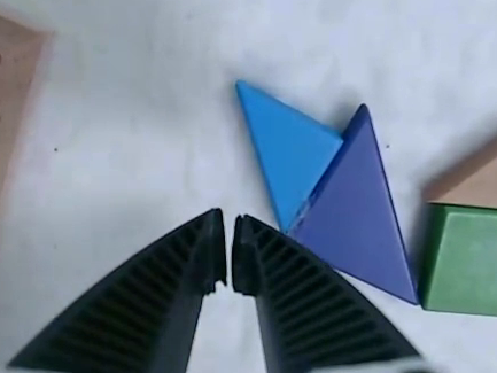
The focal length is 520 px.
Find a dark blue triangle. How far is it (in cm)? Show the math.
Position in the image: (348, 226)
Endpoints: (291, 230), (392, 204)
Size in the image = sqrt((392 - 291)^2 + (230 - 204)^2) = 104 px
True size ≈ 3.0 cm
Depth = focal length * true size / size in the image = 520 * 3.0 / 104 = 15.0 cm
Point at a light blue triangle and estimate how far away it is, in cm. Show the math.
Position in the image: (295, 146)
Endpoints: (258, 157), (336, 133)
Size in the image = sqrt((336 - 258)^2 + (157 - 133)^2) = 82 px
True size ≈ 2.2 cm
Depth = focal length * true size / size in the image = 520 * 2.2 / 82 = 14.0 cm
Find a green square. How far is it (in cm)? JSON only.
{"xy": [488, 258], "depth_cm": 15.2}
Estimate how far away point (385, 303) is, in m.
0.17
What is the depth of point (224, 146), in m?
0.15
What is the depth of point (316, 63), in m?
0.14
